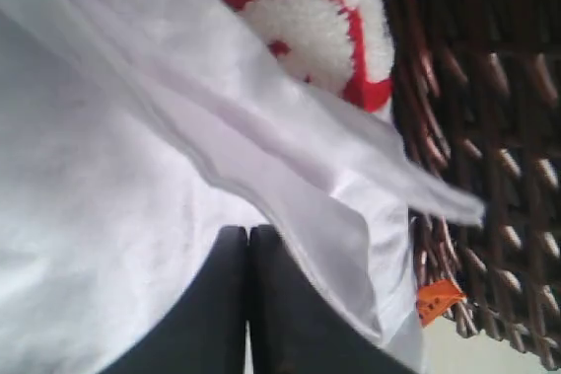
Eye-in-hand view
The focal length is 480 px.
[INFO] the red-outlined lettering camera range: 15.7 cm
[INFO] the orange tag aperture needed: 1.6 cm
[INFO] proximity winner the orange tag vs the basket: the basket
